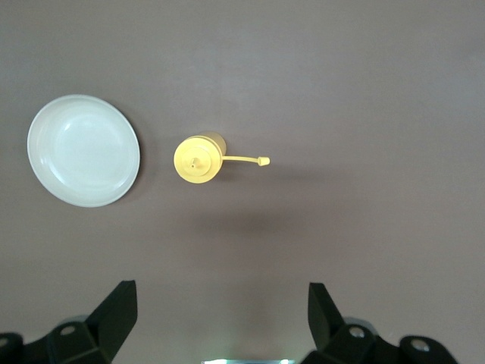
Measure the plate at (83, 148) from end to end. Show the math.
Real size ≈ 19.8 cm
Edge pixels: (27, 150), (139, 150)
Apparent size = 139 - 27 = 112 px
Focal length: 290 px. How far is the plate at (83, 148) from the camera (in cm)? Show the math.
Depth = focal length · real size / apparent size = 290 · 19.8 / 112 = 51.3 cm
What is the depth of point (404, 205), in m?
0.58
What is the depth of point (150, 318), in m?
0.62
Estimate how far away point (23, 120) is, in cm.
53.1
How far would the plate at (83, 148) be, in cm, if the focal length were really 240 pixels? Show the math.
Depth = focal length · real size / apparent size = 240 · 19.8 / 112 = 42.4 cm
